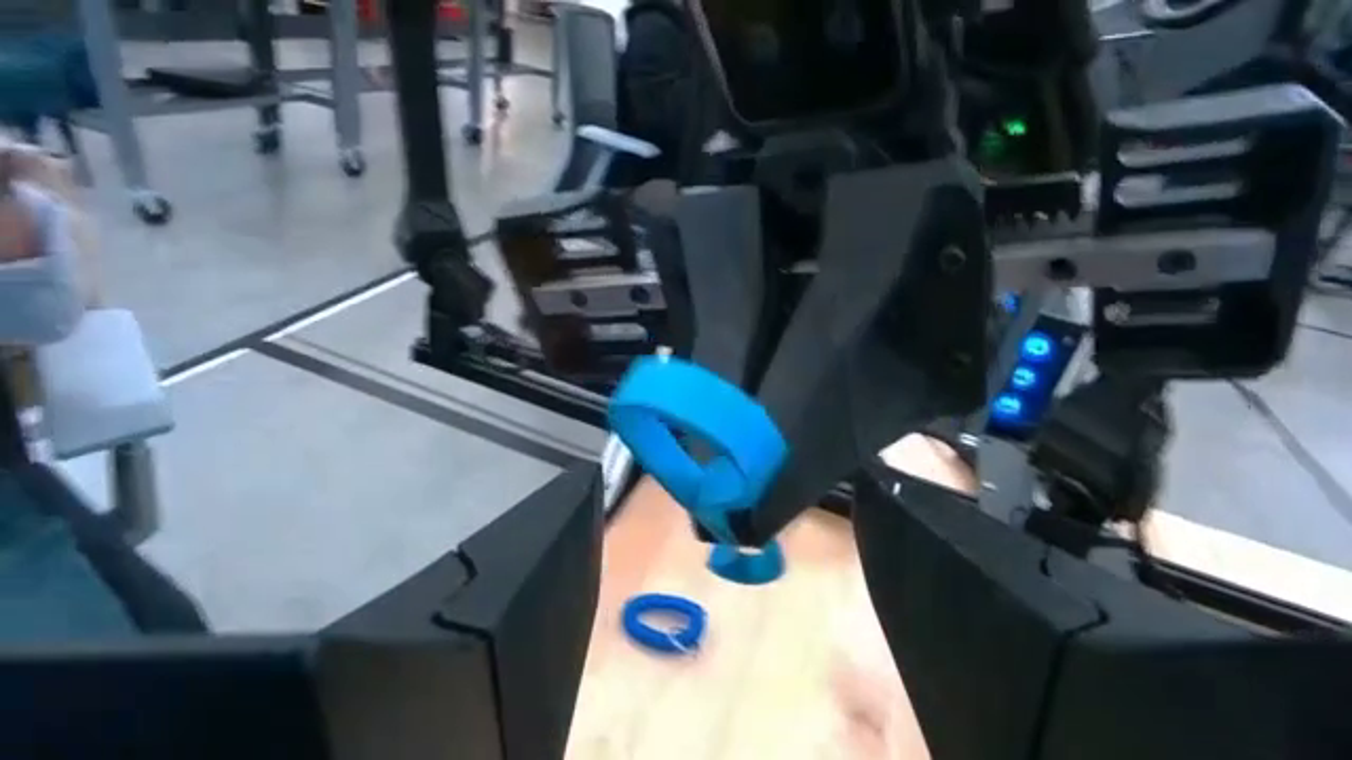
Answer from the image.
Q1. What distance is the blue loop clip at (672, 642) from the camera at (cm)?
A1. The camera is separated from the blue loop clip at (672, 642) by 46.4 cm.

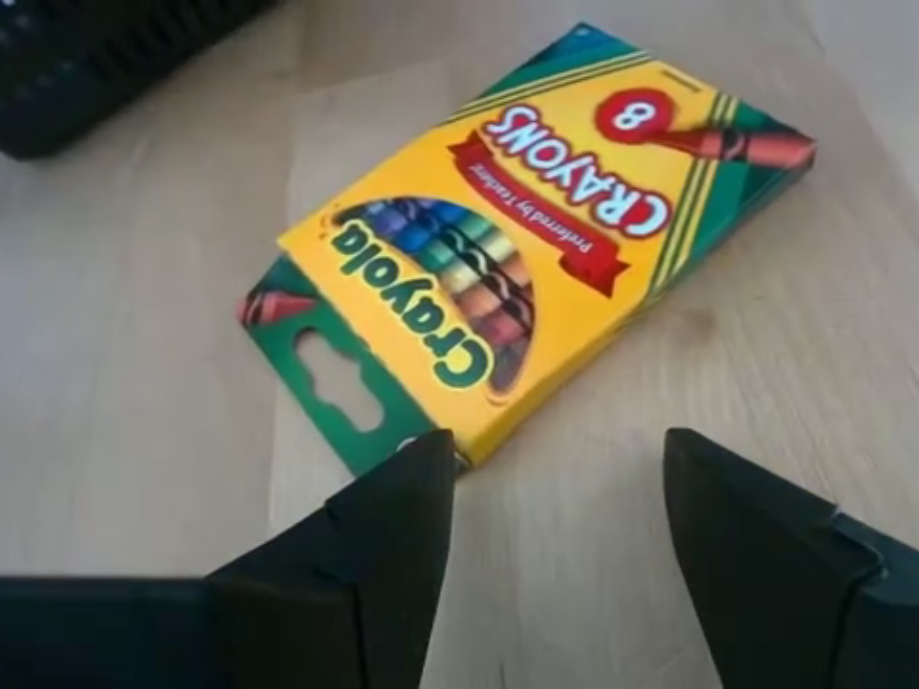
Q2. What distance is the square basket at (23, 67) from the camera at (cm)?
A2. The camera is separated from the square basket at (23, 67) by 18.6 cm.

